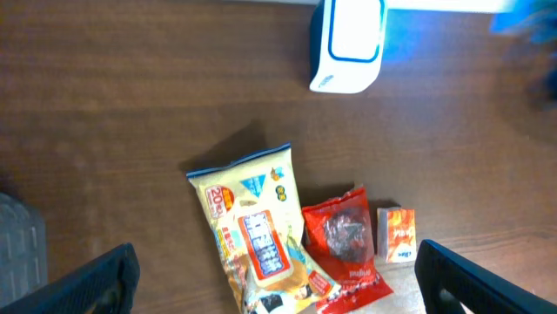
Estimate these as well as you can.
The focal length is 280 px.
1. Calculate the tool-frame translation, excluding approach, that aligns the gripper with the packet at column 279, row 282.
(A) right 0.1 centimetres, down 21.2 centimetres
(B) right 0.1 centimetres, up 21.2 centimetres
(A)
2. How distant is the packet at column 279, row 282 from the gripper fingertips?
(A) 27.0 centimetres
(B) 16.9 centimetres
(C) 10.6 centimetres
(A)
